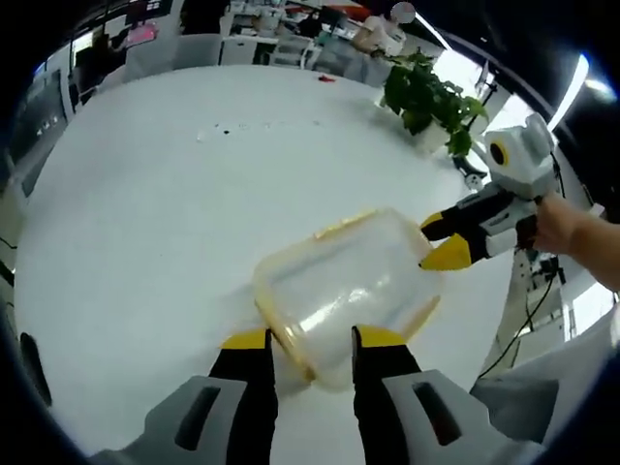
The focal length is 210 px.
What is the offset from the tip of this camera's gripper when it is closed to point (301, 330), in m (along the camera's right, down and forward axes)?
(-0.010, 0.037, 0.047)

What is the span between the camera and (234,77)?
0.490m

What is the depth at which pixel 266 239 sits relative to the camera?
8.79 inches

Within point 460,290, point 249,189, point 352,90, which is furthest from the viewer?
point 352,90

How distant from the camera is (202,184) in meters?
0.233

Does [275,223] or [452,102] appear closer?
[275,223]

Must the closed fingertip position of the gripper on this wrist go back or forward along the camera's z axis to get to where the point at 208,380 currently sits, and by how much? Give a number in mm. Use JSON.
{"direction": "back", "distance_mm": 74}

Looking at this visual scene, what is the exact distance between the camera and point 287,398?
139mm

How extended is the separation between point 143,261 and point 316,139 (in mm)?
353

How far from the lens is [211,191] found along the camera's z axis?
233 millimetres

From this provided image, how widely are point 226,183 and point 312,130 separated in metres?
0.237

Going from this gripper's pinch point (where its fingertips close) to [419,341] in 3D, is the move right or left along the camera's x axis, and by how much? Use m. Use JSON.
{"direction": "right", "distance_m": 0.137}

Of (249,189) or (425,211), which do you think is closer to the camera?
(249,189)

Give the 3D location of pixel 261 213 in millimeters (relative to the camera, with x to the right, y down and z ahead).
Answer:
(-65, -24, 239)

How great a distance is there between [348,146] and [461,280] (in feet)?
1.145

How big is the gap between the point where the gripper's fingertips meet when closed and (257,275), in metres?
0.087

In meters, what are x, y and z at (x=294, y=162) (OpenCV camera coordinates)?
(-0.032, -0.114, 0.313)

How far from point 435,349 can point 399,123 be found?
2.483ft

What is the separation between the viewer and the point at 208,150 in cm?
27.0

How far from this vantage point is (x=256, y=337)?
8.9cm

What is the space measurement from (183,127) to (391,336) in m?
0.422

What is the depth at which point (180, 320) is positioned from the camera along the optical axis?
5.73 inches

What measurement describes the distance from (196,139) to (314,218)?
0.786 ft

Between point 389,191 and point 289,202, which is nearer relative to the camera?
point 289,202

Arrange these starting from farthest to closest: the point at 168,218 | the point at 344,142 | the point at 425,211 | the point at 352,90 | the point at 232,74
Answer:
1. the point at 352,90
2. the point at 232,74
3. the point at 344,142
4. the point at 425,211
5. the point at 168,218

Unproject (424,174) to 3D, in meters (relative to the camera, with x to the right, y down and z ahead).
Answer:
(0.287, -0.155, 0.469)

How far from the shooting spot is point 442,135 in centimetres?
47.1
